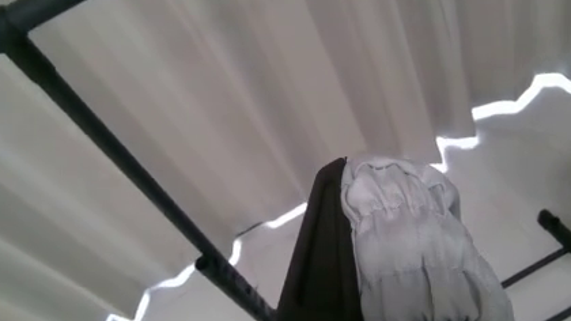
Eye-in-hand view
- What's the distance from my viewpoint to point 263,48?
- 1.19 m.
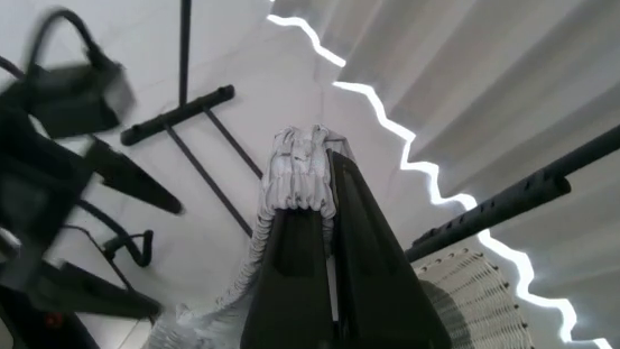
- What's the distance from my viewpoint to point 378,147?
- 1.36 m.
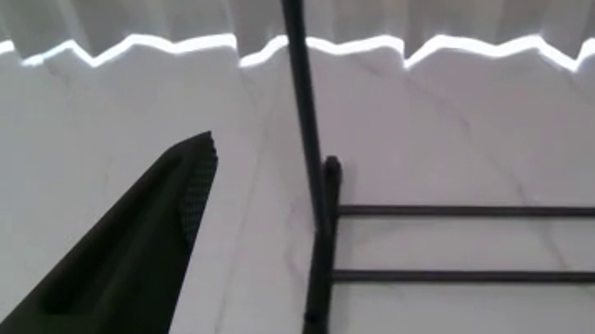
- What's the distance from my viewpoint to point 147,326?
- 0.17 m.
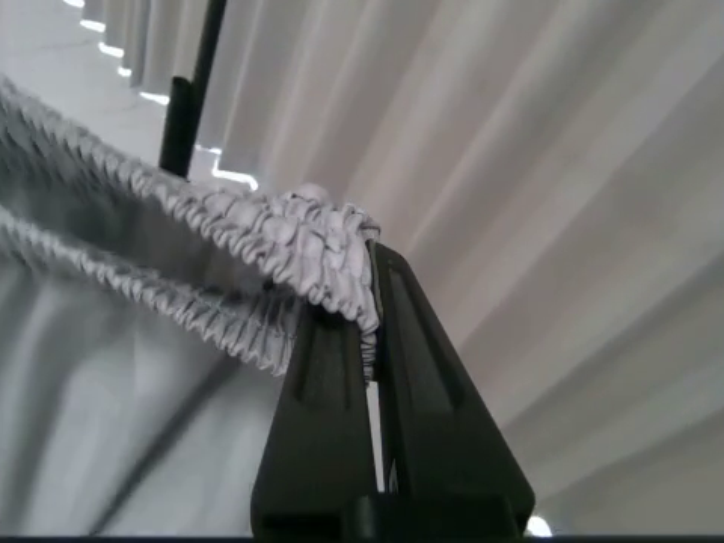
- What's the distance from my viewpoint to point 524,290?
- 1.09 m.
